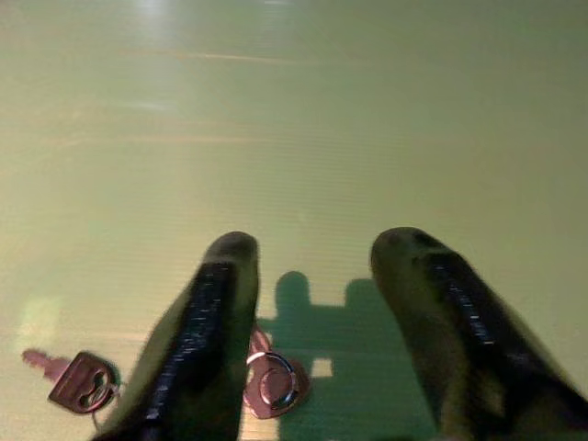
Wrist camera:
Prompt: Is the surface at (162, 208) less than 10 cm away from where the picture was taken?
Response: no

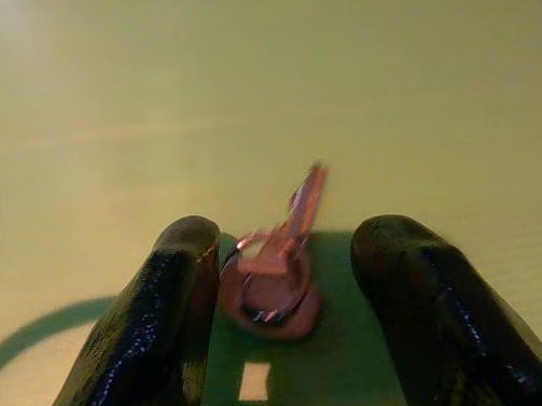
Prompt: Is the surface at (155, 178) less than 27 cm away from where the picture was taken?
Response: yes

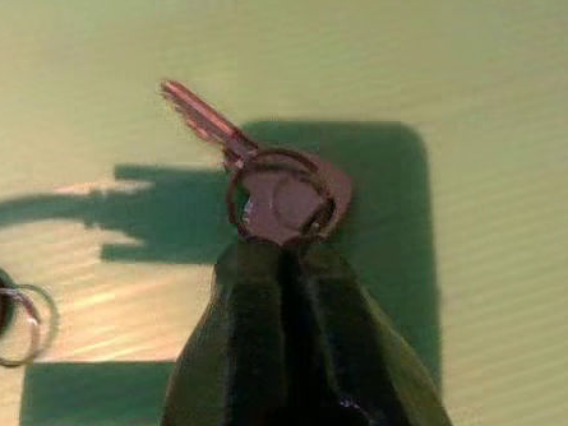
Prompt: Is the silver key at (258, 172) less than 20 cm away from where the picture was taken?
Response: yes

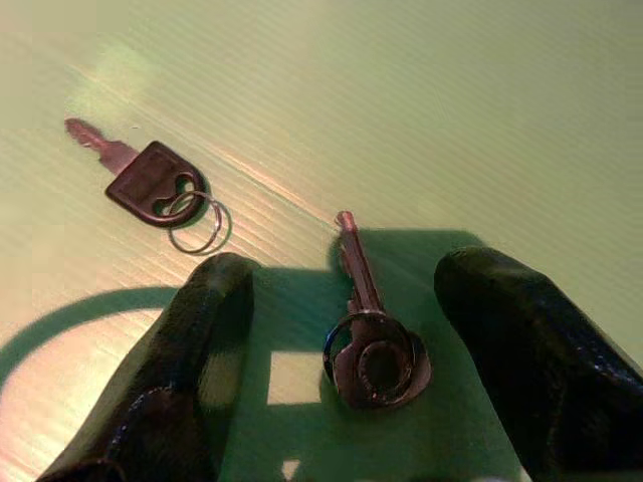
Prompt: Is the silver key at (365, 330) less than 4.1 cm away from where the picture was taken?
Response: no

